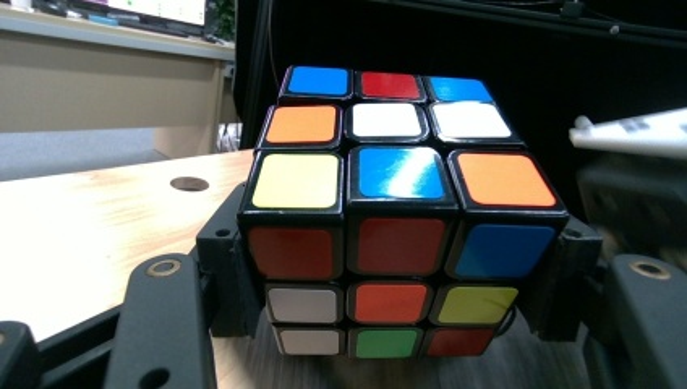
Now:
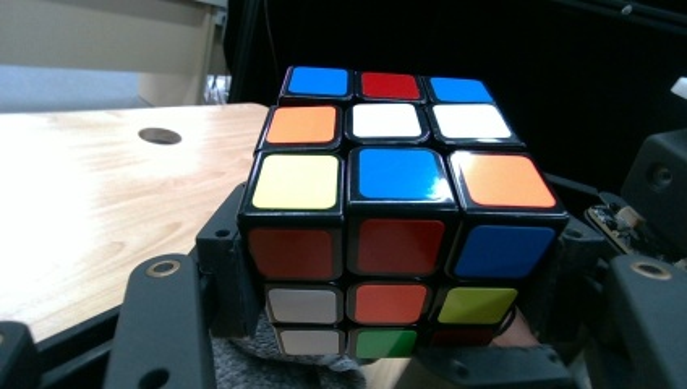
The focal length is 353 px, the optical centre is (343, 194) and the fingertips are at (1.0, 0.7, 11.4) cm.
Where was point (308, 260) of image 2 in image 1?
[377, 255]
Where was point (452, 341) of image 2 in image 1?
[490, 332]
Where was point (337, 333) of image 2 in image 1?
[415, 331]
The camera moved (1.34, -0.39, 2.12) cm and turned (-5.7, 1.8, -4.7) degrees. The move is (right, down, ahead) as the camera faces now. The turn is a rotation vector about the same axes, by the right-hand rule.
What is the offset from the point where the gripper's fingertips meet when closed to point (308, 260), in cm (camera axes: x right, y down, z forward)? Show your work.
Same point in image 1: (377, 255)
Lens distortion: small
With the camera's turn undone = (377, 255) rotated by (5.7, -1.8, 4.7) degrees = (362, 221)
Disparity in x = 362 - 308 = 54 px
Pixels from centre = 362 - 343 = 19 px
Depth = (focal length × move right - pixels from centre × move ahead) / disparity = (353 × 1.34 - 19 × 2.12) / 54 = (473.02 - 40.28) / 54 = 432.74 / 54 = 8.0 cm
Right of the camera = (x - centre x) × depth / focal length = (308 - 343) × 8.0 / 353 = -0.8 cm
Down from the camera = (y - centre y) × depth / focal length = (260 - 194) × 8.0 / 353 = 1.5 cm
Offset = (right, down, depth) - fingertips = (-0.8, 1.5, 8.0) - (1.0, 0.7, 11.4) = (-1.8, 0.8, -3.4) cm
Would the fingertips close on that exact spot? maybe
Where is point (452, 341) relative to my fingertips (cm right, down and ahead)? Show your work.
Same point in image 1: (490, 332)
Lens distortion: small
With the camera's turn undone = (490, 332) rotated by (5.7, -1.8, 4.7) degrees = (463, 302)
Disparity in y = 302 - 341 = -39 px
Pixels from centre = 302 - 194 = 108 px
Depth = (focal length × move down - pixels from centre × move ahead) / disparity = (353 × (-0.39) - 108 × 2.12) / (-39) = (-137.67 - 228.96) / (-39) = -366.63 / (-39) = 9.4 cm
Right of the camera = (x - centre x) × depth / focal length = (452 - 343) × 9.4 / 353 = 2.9 cm
Down from the camera = (y - centre y) × depth / focal length = (341 - 194) × 9.4 / 353 = 3.9 cm
Offset = (right, down, depth) - fingertips = (2.9, 3.9, 9.4) - (1.0, 0.7, 11.4) = (1.9, 3.2, -2.0) cm
Would the fingertips close on that exact spot? no
